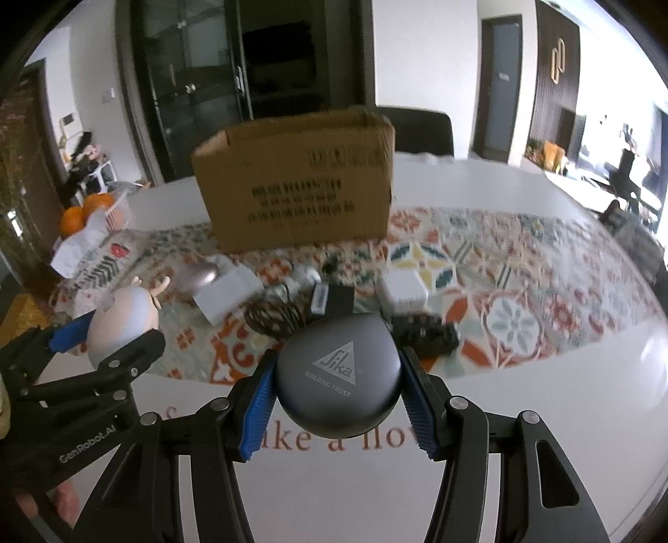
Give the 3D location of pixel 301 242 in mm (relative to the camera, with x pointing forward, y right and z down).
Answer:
(334, -49, -60)

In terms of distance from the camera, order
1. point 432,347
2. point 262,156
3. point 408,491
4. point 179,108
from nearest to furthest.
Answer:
1. point 408,491
2. point 432,347
3. point 262,156
4. point 179,108

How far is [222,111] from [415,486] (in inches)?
70.14

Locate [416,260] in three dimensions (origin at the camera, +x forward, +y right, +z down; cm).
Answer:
(31.1, 9.8, -3.4)

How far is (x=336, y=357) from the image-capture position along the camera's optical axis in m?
0.098

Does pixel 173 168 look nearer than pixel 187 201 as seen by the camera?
No

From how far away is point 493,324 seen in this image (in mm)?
238

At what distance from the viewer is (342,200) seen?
0.957 ft

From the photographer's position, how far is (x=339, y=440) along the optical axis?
176 mm

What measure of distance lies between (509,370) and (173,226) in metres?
0.573

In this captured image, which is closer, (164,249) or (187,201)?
(164,249)

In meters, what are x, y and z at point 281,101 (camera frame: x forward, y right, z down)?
(2.204, -0.610, -2.009)

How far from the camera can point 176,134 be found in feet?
4.089

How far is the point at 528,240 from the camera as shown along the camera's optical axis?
1.105 ft

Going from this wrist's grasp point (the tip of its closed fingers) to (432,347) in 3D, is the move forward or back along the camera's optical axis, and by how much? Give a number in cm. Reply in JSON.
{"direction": "forward", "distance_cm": 7.8}

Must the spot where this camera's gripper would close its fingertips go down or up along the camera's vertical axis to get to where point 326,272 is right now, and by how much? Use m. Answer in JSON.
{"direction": "up", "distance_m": 0.054}

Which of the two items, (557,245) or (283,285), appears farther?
(557,245)

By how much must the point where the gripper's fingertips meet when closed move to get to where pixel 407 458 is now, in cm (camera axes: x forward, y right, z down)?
(3.3, 5.3, 9.5)

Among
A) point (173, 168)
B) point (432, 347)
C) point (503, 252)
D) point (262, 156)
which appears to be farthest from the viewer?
point (173, 168)

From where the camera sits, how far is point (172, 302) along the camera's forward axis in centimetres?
28.4

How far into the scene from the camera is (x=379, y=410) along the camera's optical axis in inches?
3.51

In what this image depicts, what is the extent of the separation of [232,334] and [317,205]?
0.576 feet

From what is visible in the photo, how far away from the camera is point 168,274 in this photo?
0.323 meters

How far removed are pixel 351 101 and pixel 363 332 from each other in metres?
1.653

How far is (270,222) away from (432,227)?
0.231 metres

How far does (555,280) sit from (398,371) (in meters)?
0.344

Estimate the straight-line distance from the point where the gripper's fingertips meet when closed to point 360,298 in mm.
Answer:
150
